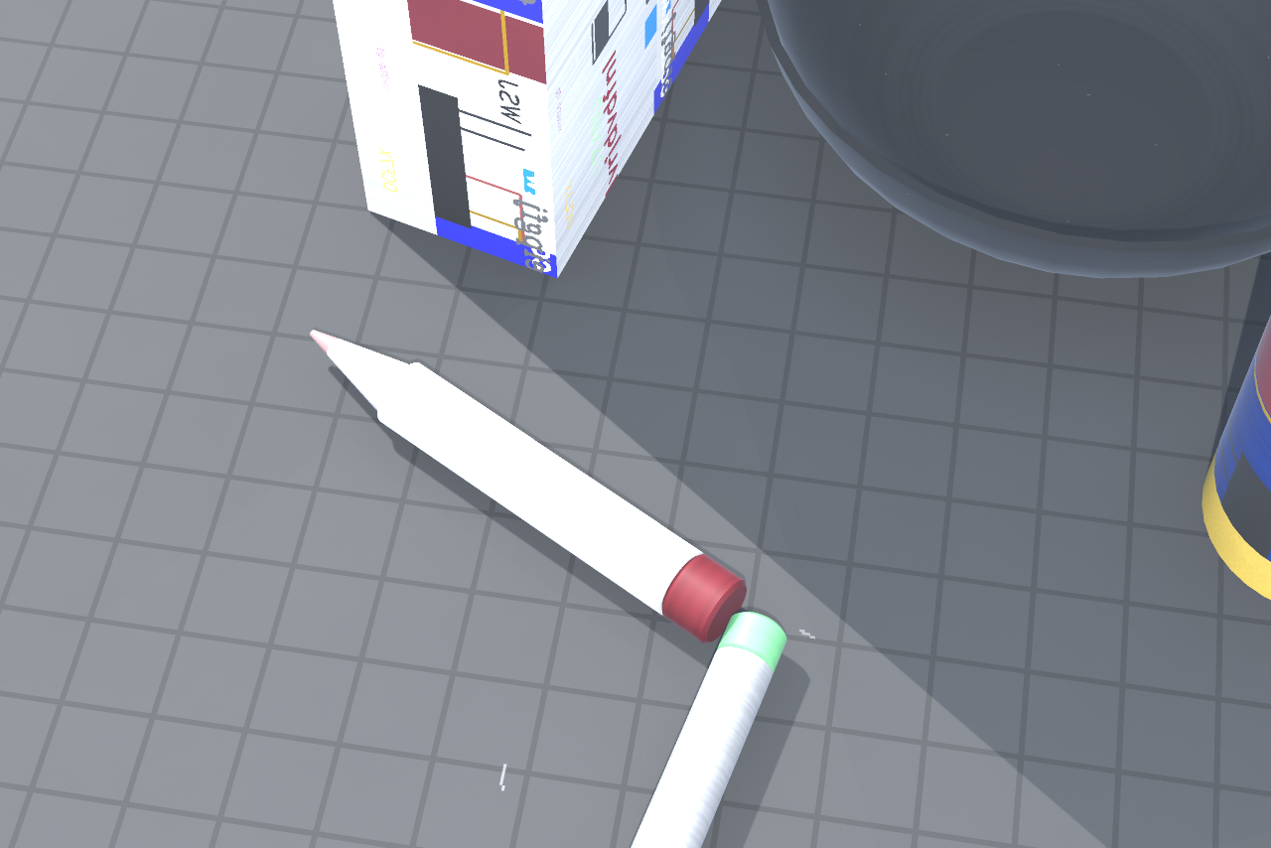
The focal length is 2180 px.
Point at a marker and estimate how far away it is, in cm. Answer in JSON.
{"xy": [545, 491], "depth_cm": 54.3}
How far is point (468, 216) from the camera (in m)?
0.60
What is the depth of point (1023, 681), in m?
0.53
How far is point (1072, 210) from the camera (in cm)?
60.9
